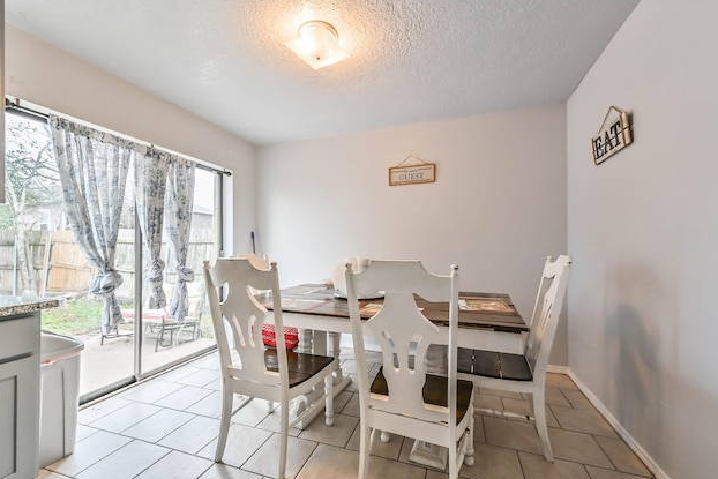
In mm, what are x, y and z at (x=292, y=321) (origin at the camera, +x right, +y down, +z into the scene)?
(-386, 476, 1685)

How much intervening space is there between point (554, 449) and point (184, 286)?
3.06 meters

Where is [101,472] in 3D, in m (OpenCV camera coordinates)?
(-1.30, 1.17, 1.45)

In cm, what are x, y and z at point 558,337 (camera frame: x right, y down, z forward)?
(179, 89, 264)

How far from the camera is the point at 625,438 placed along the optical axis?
1689 mm

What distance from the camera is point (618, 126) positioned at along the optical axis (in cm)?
177

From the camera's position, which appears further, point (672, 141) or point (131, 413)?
point (131, 413)

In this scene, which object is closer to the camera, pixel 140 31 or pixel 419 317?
pixel 419 317

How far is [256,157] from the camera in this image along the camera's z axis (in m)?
3.77

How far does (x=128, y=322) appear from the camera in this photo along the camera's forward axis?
2.41 meters

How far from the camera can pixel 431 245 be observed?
304cm

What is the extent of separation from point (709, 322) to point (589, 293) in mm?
1103

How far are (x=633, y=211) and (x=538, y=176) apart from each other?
115 centimetres

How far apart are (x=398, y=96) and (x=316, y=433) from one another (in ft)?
8.57

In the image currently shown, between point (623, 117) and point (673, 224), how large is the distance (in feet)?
2.39

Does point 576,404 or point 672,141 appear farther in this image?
point 576,404

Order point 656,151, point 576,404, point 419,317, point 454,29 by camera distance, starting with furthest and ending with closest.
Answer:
point 576,404, point 454,29, point 656,151, point 419,317

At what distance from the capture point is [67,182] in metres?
1.93

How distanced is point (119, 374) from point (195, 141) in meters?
2.17

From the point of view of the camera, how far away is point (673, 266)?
135cm

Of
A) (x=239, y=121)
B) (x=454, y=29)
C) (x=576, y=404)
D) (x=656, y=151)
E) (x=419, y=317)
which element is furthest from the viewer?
(x=239, y=121)

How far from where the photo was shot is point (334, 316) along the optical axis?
158 centimetres

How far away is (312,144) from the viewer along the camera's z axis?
3.51 metres
